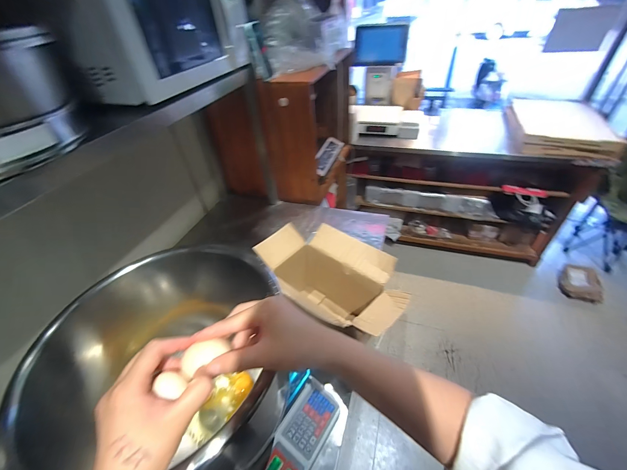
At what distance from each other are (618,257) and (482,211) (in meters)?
0.791

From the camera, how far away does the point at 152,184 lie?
3.159 feet

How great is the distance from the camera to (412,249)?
74.28 inches

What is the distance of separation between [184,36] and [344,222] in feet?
2.449

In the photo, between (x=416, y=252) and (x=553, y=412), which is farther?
(x=416, y=252)

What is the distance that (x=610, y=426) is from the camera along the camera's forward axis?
1109mm

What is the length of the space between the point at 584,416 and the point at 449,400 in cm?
144.8

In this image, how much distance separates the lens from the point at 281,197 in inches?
46.97

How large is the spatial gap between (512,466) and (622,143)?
1.507 m

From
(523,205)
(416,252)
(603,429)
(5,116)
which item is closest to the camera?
(5,116)

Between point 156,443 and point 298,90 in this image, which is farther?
point 298,90

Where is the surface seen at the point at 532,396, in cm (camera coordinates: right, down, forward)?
(100.4, 73.8, 127.5)

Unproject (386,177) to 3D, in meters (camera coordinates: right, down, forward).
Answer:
(0.447, -0.350, 1.685)

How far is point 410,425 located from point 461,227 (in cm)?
164.5

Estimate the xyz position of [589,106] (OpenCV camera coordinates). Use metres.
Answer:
(1.433, -0.671, 1.426)

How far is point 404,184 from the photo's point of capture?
1.686 meters

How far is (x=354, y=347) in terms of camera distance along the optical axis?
0.981 ft

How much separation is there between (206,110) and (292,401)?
994 millimetres

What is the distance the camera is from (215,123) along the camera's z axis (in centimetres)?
106.0

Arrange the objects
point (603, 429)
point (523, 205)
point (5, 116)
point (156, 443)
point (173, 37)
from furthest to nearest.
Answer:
point (523, 205)
point (603, 429)
point (173, 37)
point (5, 116)
point (156, 443)

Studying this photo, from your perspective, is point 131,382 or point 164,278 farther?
point 164,278

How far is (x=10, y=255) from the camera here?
571 millimetres

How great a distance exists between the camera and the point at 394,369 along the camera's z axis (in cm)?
29.2
